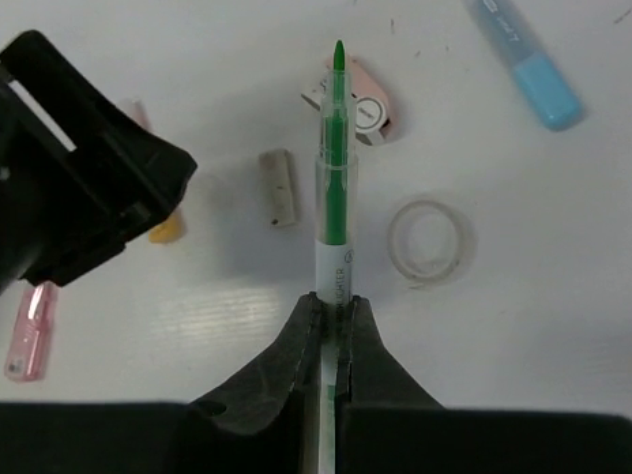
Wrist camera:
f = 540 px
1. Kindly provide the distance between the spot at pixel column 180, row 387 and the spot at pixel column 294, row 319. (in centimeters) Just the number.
29.8
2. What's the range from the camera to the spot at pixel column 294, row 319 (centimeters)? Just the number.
12.2
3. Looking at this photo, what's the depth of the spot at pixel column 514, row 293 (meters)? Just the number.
0.322
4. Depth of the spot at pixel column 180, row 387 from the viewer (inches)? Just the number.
15.4
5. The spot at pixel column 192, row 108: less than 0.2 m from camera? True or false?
False.
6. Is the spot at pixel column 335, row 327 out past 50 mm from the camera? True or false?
True.
